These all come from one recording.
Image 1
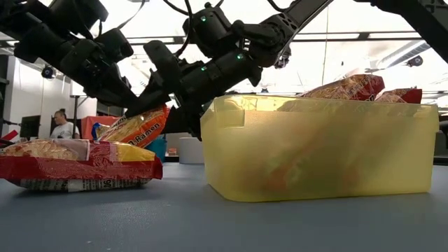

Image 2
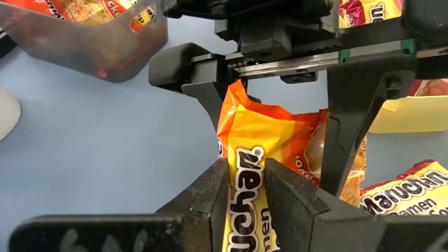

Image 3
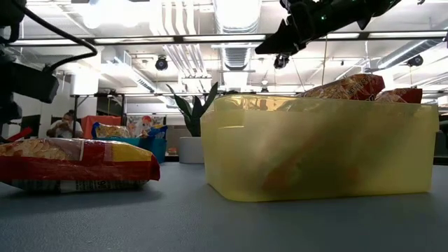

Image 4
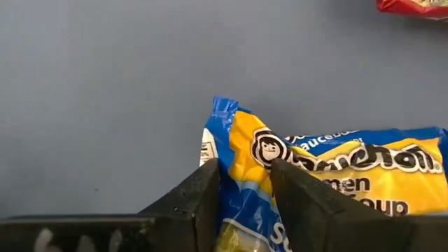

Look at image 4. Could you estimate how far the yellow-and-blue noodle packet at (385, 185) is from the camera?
9.8 cm
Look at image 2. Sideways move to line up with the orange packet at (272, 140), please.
1.2 cm right
